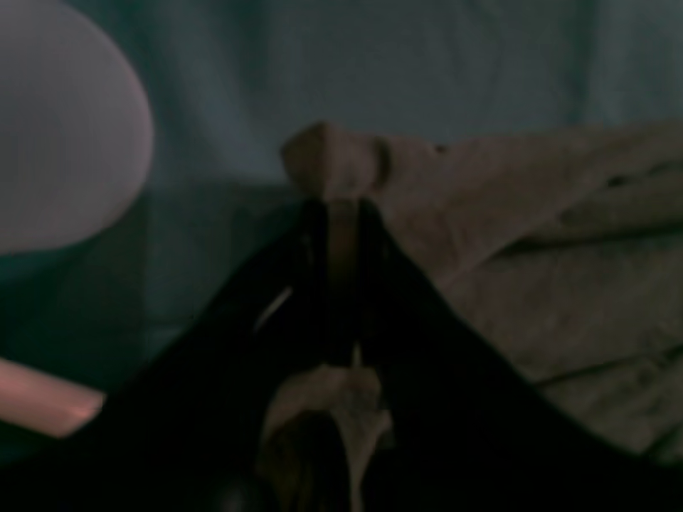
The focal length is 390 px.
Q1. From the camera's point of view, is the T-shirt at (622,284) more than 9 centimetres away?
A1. yes

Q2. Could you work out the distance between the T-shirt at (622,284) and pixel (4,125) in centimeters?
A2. My estimate is 26 centimetres.

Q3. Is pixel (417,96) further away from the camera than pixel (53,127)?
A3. yes

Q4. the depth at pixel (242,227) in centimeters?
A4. Estimated at 15 centimetres.

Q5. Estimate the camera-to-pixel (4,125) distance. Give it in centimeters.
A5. I'd estimate 12 centimetres.

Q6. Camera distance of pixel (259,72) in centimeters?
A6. Pixel (259,72) sits about 14 centimetres away.

